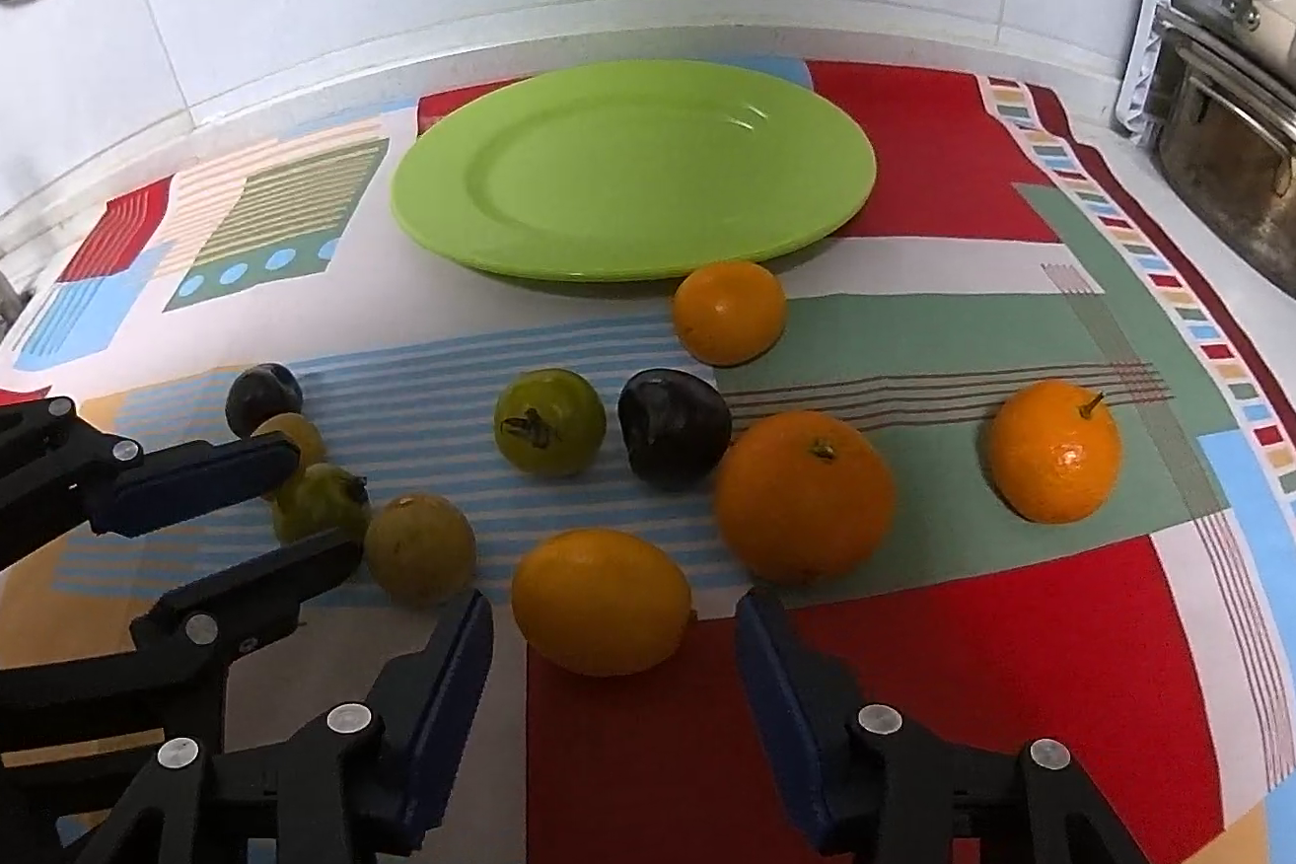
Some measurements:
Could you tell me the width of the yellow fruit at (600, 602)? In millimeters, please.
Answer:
I'd put it at 38 mm.
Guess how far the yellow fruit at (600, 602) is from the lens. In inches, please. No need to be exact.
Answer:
About 5 in from the camera.
